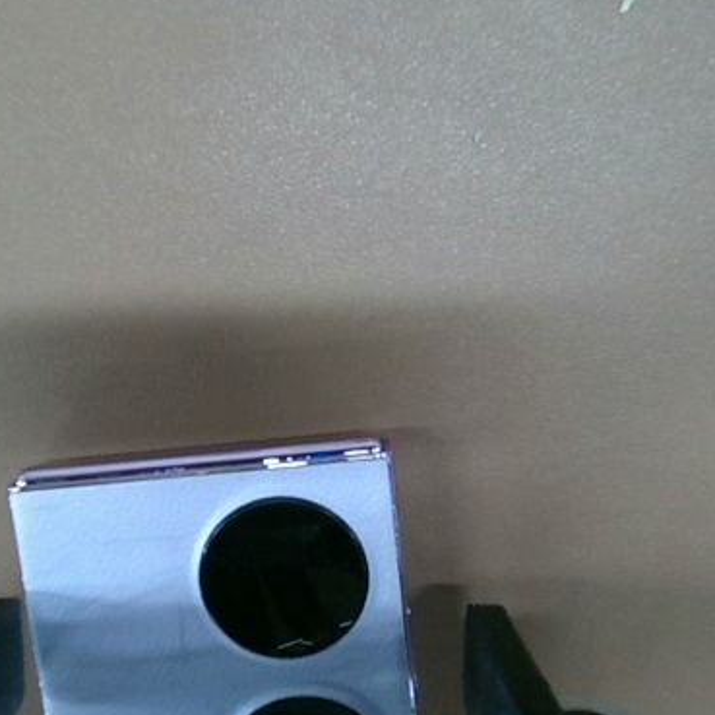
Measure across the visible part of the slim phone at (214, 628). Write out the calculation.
Physical span ≈ 7.1 cm
Edge pixels: (34, 644), (405, 612)
Span in the image = √((405 − 34)² + (644 − 612)²) = 372 px
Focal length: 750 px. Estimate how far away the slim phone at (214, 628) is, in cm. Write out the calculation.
Depth = focal length × physical span / span in the image = 750 × 7.1 / 372 = 14.3 cm
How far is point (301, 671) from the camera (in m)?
0.142
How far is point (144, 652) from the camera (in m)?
0.144
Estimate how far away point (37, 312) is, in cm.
15.2
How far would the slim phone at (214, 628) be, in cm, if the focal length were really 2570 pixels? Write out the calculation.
Depth = focal length × physical span / span in the image = 2570 × 7.1 / 372 = 49.1 cm
